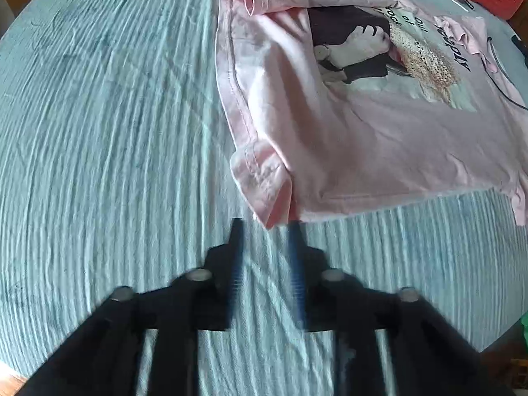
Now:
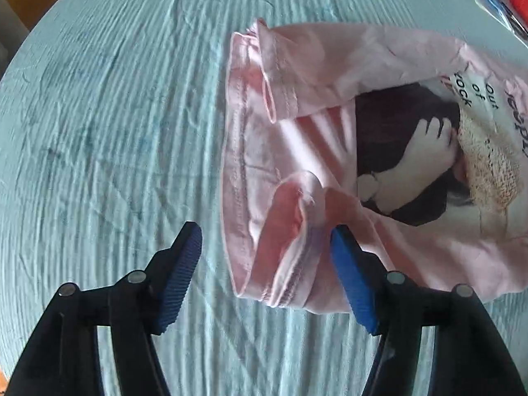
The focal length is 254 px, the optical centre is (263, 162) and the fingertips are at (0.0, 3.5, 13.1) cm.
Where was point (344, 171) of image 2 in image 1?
[303, 41]
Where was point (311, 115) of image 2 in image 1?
[277, 12]
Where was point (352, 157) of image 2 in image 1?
[309, 35]
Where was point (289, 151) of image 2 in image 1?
[263, 30]
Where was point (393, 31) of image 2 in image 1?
out of view
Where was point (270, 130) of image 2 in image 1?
[249, 21]
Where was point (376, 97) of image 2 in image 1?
[323, 9]
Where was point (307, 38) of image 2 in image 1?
out of view
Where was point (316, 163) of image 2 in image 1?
[283, 35]
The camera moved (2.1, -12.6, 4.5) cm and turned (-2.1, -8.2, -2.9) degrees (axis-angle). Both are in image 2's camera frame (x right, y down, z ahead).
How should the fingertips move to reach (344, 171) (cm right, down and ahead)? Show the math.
In image 1: (303, 41)
Lens distortion: too large to triangulate
Estimated depth ≈ 15.0 cm
Right of the camera ≈ 5.0 cm
Down from the camera ≈ 0.5 cm
Offset = (right, down, depth) - fingertips = (5.0, 0.5, 15.0) - (0.0, 3.5, 13.1) = (5.0, -3.0, 1.9) cm
Between the fingers? no
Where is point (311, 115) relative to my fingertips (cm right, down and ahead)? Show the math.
In image 1: (277, 12)
Lens distortion: too large to triangulate
Estimated depth ≈ 16.2 cm
Right of the camera = (x - centre x) × depth / focal length = (311 - 263) × 16.2 / 254 = 3.1 cm
Down from the camera = (y - centre y) × depth / focal length = (115 - 162) × 16.2 / 254 = -3.0 cm
Offset = (right, down, depth) - fingertips = (3.1, -3.0, 16.2) - (0.0, 3.5, 13.1) = (3.1, -6.5, 3.1) cm
Between the fingers? no
